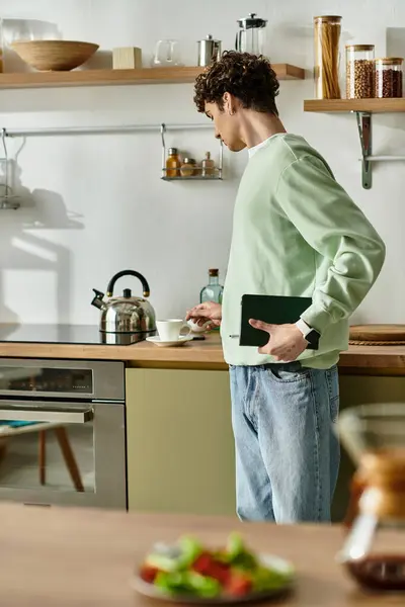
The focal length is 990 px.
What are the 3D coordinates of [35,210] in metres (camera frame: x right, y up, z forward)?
(-0.65, 0.36, 3.83)

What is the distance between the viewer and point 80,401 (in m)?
3.17

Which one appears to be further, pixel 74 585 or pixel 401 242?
pixel 401 242

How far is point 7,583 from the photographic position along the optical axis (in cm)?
120

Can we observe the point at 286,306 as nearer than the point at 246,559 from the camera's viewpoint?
No

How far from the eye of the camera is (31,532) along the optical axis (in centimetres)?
138

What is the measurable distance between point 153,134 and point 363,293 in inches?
63.7

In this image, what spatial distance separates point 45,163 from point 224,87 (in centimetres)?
144

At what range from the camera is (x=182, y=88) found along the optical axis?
366 centimetres

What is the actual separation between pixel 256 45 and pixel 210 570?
2.53m

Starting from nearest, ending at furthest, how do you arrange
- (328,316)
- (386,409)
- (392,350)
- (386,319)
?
(386,409)
(328,316)
(392,350)
(386,319)

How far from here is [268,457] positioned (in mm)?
2510

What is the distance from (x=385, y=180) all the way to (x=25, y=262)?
1.42 metres

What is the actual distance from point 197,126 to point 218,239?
42cm

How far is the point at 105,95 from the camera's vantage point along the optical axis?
3.73 metres

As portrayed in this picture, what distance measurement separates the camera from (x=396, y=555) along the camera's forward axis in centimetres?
117

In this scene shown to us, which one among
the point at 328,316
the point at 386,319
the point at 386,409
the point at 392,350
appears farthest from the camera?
the point at 386,319

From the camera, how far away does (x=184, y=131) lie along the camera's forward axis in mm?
3656

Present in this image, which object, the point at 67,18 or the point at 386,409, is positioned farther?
the point at 67,18

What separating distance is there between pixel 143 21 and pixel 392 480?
2.91 metres

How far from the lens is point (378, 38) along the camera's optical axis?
137 inches

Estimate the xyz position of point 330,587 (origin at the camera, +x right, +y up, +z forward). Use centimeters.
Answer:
(15, -34, 117)

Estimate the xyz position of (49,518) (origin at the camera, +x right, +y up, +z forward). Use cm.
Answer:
(-22, -32, 144)
